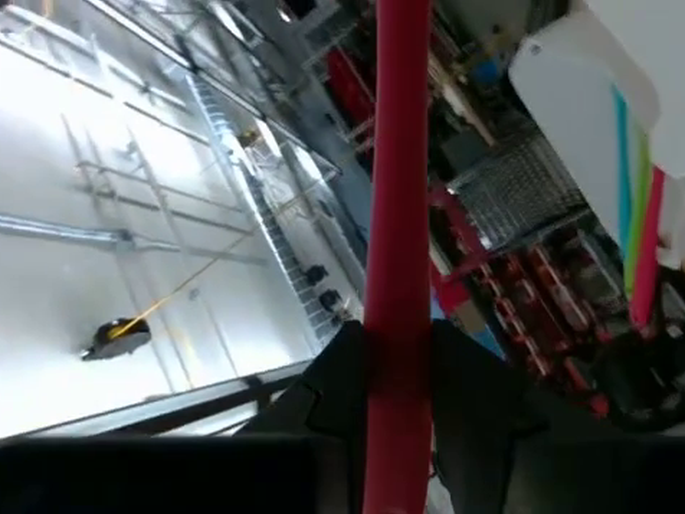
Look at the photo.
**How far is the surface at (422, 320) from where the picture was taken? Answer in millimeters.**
96 millimeters

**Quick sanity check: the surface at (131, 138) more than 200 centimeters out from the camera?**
yes

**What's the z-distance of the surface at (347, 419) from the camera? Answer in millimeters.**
61 millimeters

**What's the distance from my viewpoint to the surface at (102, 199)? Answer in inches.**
137.6 inches

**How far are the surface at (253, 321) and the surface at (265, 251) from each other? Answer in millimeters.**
1036 millimeters

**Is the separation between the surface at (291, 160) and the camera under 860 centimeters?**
yes

